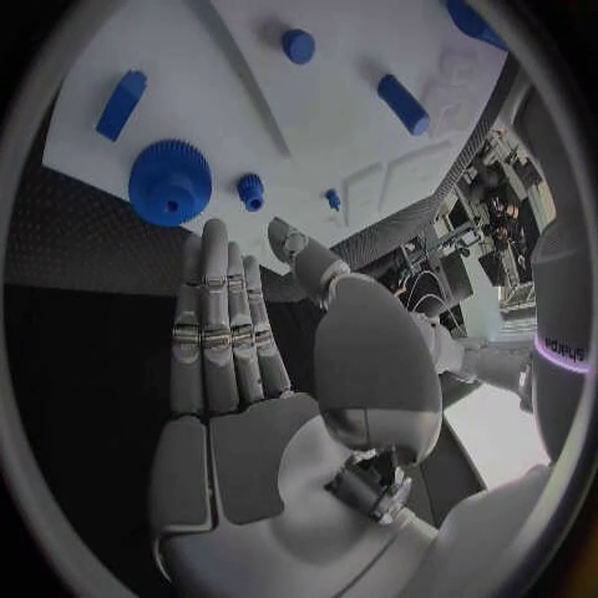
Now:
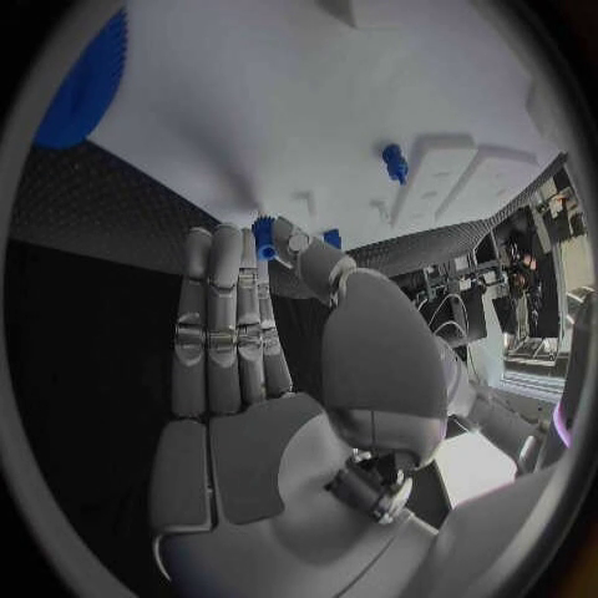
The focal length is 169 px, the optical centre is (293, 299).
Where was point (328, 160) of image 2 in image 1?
[295, 208]
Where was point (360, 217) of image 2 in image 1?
[324, 229]
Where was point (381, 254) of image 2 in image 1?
[351, 247]
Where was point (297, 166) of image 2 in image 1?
[279, 216]
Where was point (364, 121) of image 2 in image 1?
[310, 186]
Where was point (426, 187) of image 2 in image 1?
[361, 200]
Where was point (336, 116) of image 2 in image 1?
[296, 190]
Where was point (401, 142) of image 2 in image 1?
[334, 186]
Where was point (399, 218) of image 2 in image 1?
[351, 221]
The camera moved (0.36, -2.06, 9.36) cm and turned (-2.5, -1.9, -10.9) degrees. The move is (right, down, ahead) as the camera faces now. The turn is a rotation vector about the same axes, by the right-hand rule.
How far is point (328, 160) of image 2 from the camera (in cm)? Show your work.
Match in image 1: (295, 208)
Lens distortion: too large to triangulate
Depth by eye ≈ 9.5 cm
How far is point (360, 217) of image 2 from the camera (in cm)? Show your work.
Match in image 1: (324, 229)
Lens distortion: too large to triangulate
Depth by eye ≈ 16.8 cm
